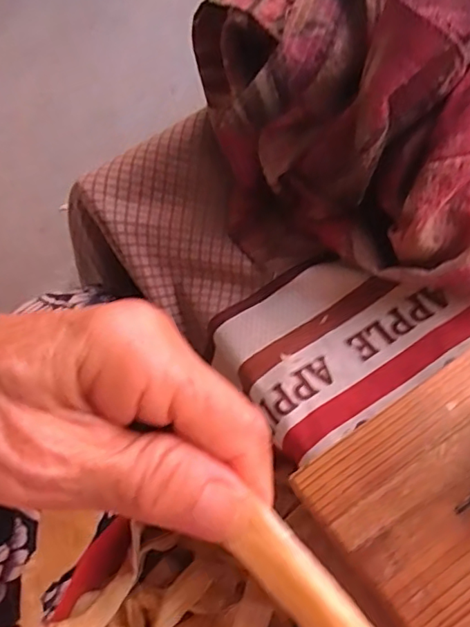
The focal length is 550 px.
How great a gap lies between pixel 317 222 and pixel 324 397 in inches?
3.71

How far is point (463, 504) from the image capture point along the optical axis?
194mm

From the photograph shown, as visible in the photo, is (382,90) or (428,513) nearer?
(428,513)

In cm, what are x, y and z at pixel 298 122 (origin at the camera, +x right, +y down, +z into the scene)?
(3.0, -8.5, 25.6)

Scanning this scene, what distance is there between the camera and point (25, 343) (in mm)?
140

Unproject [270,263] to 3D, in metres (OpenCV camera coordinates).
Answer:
(0.019, -0.025, 0.286)

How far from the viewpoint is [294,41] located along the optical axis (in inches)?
9.32

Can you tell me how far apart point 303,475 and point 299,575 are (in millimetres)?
74

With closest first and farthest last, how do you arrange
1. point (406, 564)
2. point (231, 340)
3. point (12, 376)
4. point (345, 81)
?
point (12, 376) < point (406, 564) < point (345, 81) < point (231, 340)

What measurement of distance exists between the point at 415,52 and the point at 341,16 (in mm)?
49

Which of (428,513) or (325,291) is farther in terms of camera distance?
(325,291)

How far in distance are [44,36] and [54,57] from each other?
0.153ft

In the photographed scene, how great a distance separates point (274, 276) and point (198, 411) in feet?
0.509

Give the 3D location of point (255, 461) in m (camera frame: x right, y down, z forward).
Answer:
(0.006, 0.041, 0.146)

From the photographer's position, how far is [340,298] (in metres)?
0.285

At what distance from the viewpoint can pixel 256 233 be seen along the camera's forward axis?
0.302 m

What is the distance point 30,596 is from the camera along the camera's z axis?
0.252 metres

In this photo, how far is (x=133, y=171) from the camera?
30.7 cm

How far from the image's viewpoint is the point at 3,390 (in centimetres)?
13.5

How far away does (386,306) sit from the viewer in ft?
0.923

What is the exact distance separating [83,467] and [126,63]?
2.985 ft

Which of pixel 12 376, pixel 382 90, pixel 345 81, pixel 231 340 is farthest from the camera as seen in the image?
pixel 231 340

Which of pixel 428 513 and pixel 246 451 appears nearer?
pixel 246 451
